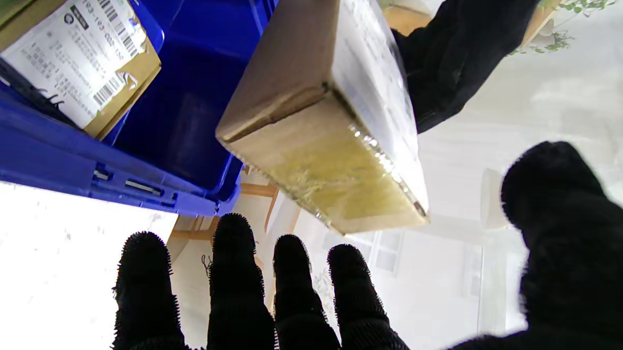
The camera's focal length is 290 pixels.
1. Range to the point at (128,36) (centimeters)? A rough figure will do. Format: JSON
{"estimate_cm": 25}
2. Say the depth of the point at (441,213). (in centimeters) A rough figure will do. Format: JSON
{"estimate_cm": 59}
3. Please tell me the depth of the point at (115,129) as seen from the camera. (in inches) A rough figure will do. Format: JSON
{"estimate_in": 12}
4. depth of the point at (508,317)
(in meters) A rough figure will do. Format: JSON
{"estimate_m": 0.49}
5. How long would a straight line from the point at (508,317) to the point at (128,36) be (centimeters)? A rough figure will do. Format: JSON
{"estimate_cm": 66}
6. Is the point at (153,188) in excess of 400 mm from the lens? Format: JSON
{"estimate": false}
